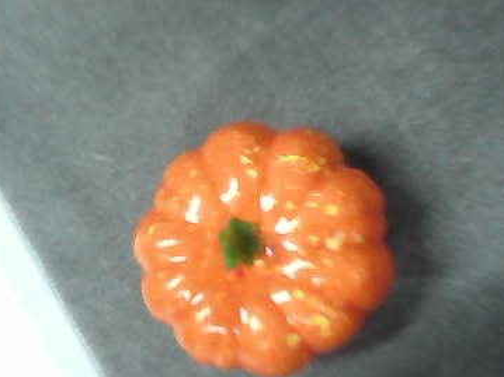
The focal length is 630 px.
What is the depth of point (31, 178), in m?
0.26
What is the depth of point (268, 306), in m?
0.19
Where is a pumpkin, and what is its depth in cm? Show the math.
Position in the image: (261, 247)
Edge pixels: (176, 159), (350, 338)
Size in pixels = sqrt((350 - 176)^2 + (338 - 159)^2) = 250 px
Physical size: about 8.0 cm
Depth = focal length * physical size / size in pixels = 630 * 8.0 / 250 = 20.2 cm
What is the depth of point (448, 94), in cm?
22.6
